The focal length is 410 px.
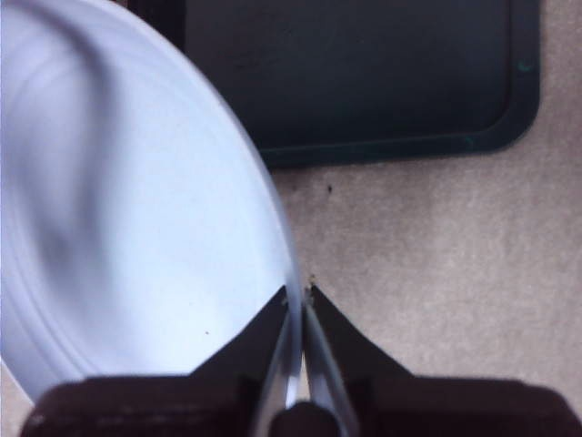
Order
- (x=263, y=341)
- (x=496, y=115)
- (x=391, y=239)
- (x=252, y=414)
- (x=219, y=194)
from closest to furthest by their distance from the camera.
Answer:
(x=252, y=414), (x=263, y=341), (x=219, y=194), (x=496, y=115), (x=391, y=239)

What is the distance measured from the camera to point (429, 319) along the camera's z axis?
221 millimetres

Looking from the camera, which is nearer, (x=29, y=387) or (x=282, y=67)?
(x=29, y=387)

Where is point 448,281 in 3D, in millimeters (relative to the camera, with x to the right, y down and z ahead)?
(79, 34, 217)

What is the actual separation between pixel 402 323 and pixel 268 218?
0.14m

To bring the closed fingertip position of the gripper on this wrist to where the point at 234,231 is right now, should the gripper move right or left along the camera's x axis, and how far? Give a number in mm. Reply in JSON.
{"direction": "left", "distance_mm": 22}

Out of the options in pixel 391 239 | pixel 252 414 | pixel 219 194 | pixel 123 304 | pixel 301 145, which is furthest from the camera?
pixel 301 145

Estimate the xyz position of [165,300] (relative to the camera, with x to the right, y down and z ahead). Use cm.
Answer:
(-5.4, 3.4, 16.9)

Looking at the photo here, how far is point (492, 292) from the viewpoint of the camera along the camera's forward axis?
0.682ft

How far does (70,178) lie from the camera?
0.18 m

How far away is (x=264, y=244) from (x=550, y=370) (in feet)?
0.52

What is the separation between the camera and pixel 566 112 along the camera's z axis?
0.19 metres

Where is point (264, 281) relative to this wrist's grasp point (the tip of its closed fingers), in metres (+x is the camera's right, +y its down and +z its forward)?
(-0.012, -0.004, 0.007)

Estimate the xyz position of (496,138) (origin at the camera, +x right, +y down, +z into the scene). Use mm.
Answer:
(97, -39, 203)

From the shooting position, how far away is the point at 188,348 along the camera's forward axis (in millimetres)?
168

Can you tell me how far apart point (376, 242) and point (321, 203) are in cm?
4.1

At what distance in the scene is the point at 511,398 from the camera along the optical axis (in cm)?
5.5

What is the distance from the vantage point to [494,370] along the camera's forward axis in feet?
0.68

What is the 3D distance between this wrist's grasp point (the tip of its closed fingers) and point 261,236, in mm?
23

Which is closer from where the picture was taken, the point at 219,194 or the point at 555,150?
the point at 219,194

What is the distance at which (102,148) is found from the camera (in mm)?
164

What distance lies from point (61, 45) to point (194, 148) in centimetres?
6.4

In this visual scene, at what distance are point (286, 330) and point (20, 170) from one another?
149 millimetres

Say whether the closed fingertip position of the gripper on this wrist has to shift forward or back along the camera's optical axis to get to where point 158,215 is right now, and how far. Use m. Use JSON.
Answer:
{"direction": "forward", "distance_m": 0.026}

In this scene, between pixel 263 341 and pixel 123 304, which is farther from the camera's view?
pixel 123 304

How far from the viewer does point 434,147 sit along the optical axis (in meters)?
0.22
